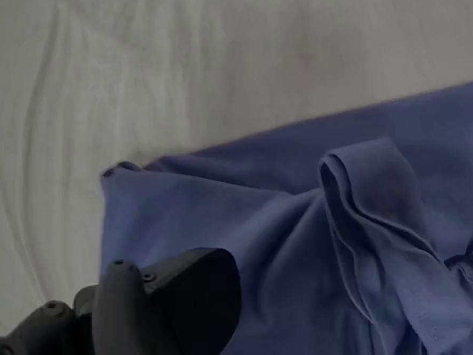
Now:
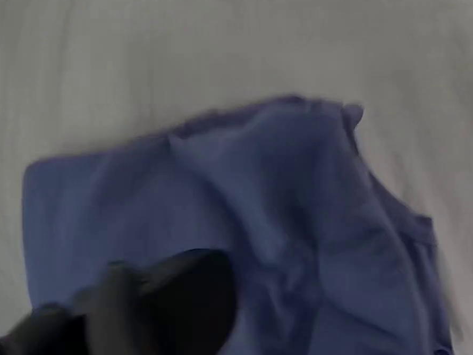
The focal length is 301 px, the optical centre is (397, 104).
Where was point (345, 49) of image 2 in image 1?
out of view
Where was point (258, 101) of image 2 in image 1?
out of view
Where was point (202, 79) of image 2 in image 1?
[472, 47]
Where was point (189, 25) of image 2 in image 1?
out of view
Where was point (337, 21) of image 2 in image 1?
out of view
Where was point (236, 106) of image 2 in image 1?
out of view
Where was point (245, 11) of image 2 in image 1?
out of view
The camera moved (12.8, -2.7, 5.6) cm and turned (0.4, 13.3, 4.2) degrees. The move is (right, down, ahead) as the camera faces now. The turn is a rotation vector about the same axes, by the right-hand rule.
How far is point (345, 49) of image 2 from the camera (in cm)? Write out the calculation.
Match in image 1: out of view, so can't triangulate
Estimated depth: about 21.8 cm
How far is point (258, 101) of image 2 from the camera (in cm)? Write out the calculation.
Match in image 1: out of view, so can't triangulate
Estimated depth: about 18.0 cm
